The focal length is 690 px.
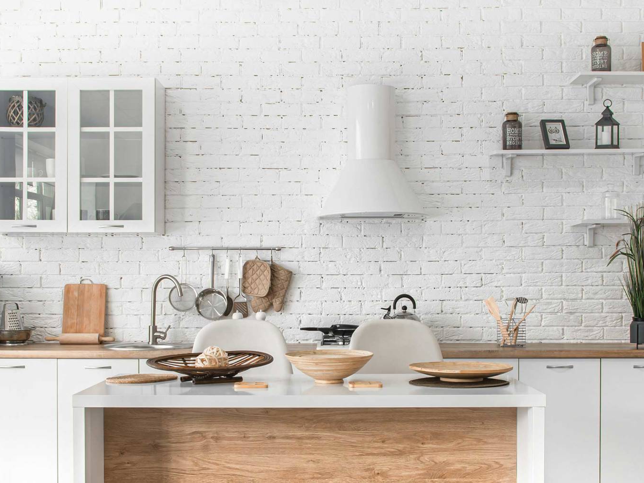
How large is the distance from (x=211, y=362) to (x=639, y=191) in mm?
2811

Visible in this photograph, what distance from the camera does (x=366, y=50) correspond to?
392cm

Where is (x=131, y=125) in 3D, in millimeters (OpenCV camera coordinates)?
(-1011, -615, 3626)

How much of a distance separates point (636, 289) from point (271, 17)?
2467 mm

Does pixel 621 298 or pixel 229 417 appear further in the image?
pixel 621 298

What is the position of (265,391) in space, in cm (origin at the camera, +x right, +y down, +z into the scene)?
(-17, 45, 204)

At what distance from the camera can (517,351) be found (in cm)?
338

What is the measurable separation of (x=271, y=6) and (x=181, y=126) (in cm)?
86

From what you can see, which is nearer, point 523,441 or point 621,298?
point 523,441

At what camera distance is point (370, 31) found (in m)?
3.92

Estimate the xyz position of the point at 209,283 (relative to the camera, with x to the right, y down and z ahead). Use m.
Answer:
(-0.64, 0.24, 3.90)

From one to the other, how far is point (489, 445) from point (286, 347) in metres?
1.04

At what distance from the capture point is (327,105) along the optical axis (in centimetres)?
392

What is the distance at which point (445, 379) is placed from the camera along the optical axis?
2189 millimetres

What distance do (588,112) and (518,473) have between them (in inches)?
96.7

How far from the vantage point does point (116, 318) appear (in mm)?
3894

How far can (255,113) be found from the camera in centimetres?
391

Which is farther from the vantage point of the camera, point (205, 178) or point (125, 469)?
point (205, 178)

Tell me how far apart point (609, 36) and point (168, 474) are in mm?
3374

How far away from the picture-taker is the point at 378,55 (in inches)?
154

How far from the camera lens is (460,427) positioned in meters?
2.16
